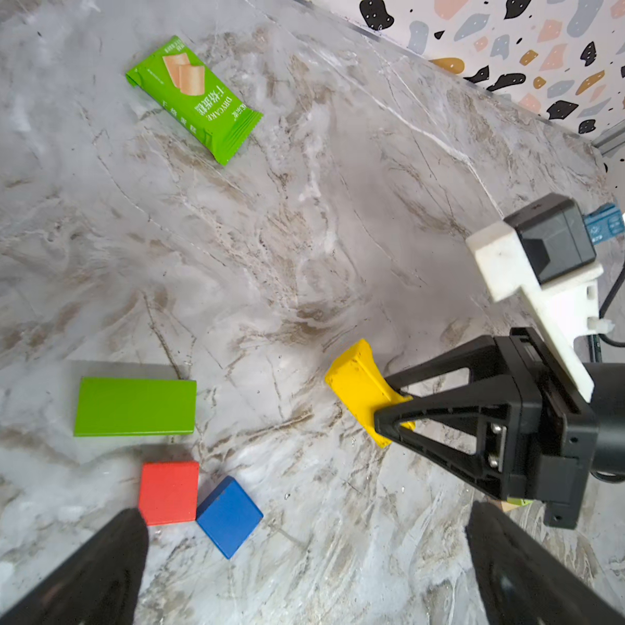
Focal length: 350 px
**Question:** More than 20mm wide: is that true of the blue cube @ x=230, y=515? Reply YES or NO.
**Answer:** YES

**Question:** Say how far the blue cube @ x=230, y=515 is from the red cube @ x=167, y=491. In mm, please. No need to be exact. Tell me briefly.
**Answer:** It's about 39mm.

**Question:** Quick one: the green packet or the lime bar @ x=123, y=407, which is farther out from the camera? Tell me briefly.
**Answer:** Looks like the green packet.

